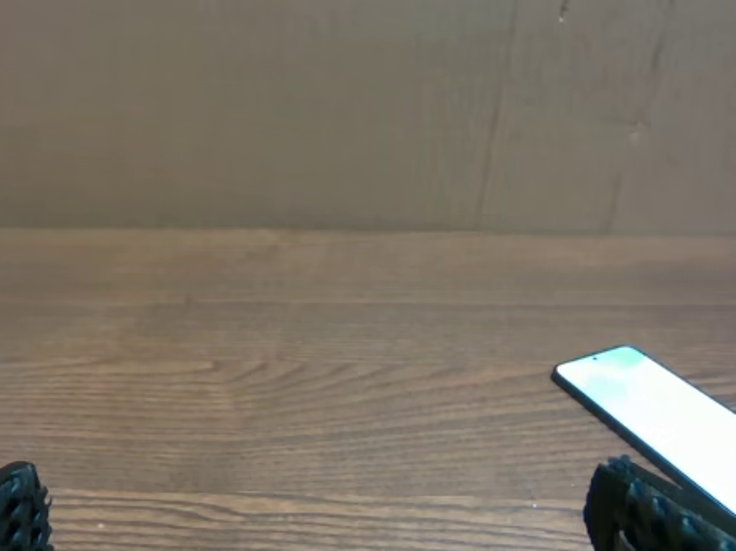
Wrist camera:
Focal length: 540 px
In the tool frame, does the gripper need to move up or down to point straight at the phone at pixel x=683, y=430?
Move down.
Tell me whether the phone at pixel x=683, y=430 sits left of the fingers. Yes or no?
no
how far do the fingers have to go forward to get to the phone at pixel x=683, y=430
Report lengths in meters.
Estimated 0.188 meters.
